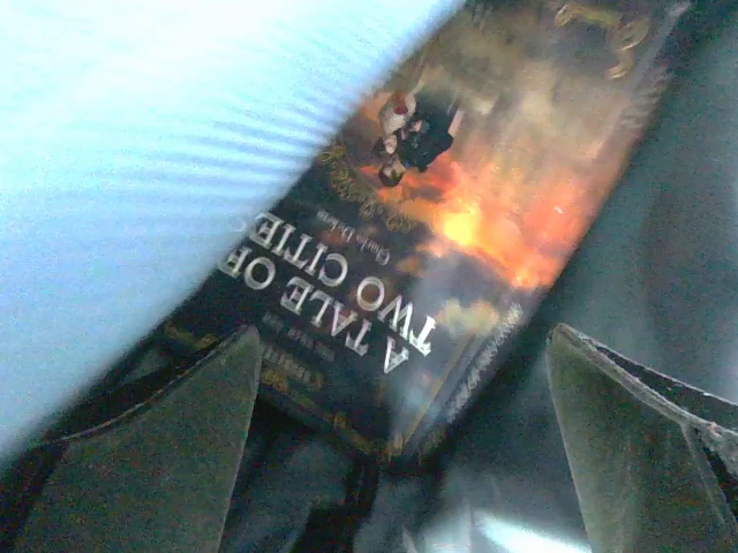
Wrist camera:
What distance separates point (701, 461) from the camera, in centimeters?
6.6 cm
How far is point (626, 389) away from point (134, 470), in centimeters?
8.7 cm
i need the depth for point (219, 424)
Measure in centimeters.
11.6 cm
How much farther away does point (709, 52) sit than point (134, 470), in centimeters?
10.3 cm
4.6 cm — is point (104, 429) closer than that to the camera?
no
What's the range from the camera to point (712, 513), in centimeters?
6.4 cm
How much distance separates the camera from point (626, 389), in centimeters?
9.1 cm
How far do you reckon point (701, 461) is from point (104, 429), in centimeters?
8.7 cm
